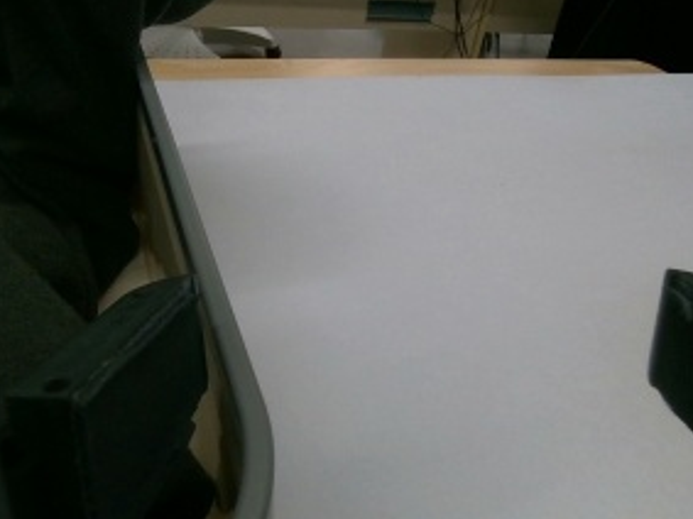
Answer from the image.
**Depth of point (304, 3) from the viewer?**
Roughly 1430 mm.

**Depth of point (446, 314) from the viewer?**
Roughly 245 mm.

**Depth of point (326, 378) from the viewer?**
Roughly 210 mm.

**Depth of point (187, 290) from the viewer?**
Roughly 88 mm.

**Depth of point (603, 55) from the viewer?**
Roughly 1417 mm.

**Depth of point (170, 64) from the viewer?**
Roughly 466 mm.

